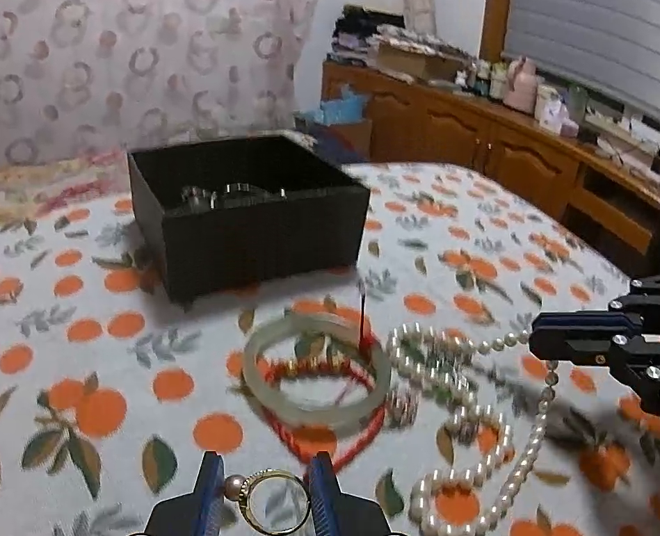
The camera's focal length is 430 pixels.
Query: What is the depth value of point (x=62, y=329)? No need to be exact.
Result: 20 cm
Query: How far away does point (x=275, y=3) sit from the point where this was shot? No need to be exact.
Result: 189 cm
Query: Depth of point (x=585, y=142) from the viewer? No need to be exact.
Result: 143 cm
